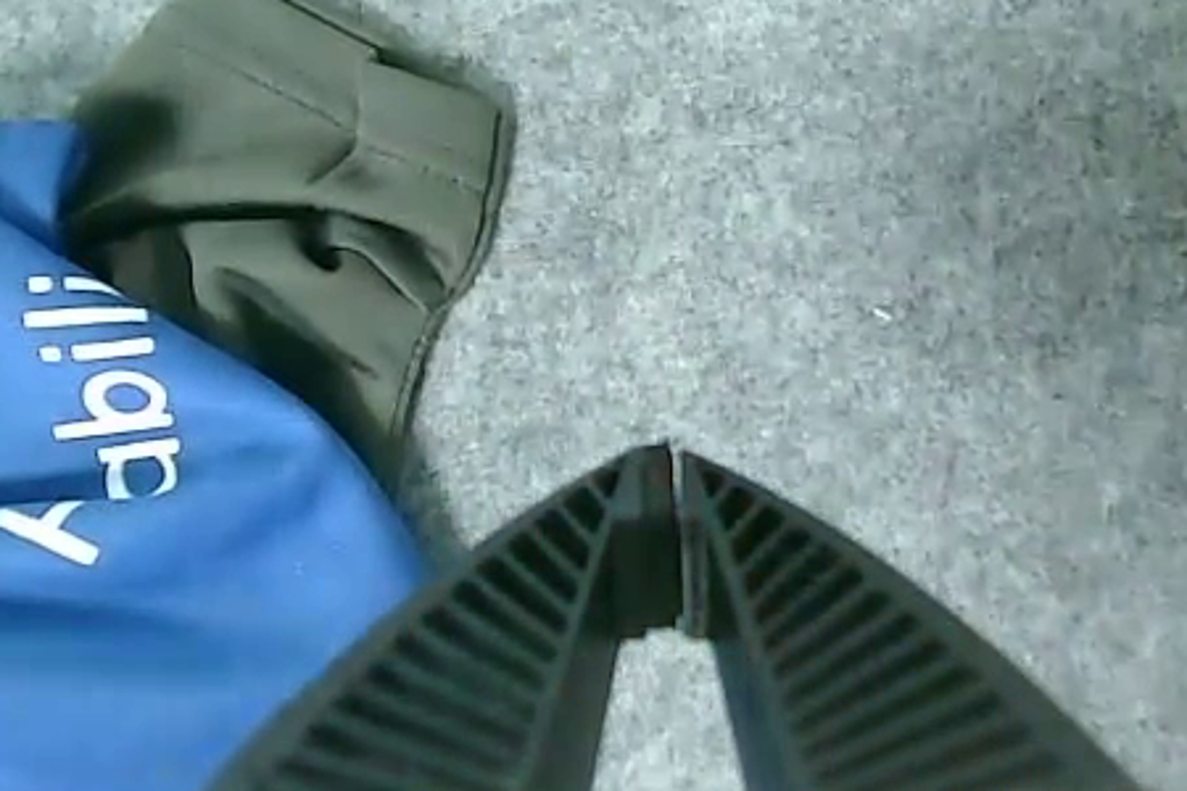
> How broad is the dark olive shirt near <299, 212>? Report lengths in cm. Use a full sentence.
Edge to edge, the dark olive shirt near <299, 212> spans 8 centimeters.
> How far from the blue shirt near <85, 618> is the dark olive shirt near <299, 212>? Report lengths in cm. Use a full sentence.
The dark olive shirt near <299, 212> and the blue shirt near <85, 618> are 8 centimeters apart.
